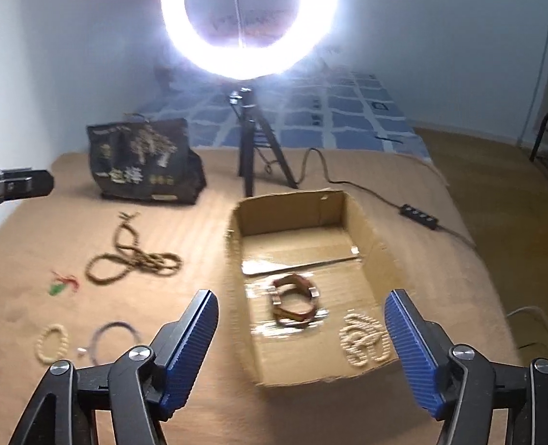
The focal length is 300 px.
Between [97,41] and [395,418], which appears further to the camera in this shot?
[97,41]

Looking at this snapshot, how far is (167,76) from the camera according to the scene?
43.80 inches

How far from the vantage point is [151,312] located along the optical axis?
34.2 centimetres

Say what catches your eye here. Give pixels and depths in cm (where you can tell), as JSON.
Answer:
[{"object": "bead bracelet", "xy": [52, 342]}, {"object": "bead strand", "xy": [133, 259]}, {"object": "box", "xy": [367, 227], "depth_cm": 36.7}]

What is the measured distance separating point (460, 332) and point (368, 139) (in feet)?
1.826

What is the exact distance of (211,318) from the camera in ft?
0.355

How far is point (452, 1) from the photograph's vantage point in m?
1.059

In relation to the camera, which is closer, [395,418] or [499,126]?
[395,418]

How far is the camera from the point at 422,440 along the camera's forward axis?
8.11 inches

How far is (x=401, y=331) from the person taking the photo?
91mm

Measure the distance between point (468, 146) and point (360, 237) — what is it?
1.546 meters

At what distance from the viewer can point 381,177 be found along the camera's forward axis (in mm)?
562

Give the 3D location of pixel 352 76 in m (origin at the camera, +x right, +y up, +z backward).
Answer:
(0.383, 0.743, -1.339)

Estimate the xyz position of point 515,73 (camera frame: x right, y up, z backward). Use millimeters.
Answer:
(1472, 930, -1203)

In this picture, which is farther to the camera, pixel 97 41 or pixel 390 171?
pixel 97 41

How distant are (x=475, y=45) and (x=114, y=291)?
1.949m

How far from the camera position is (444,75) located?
136.8 cm

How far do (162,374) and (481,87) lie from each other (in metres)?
2.000
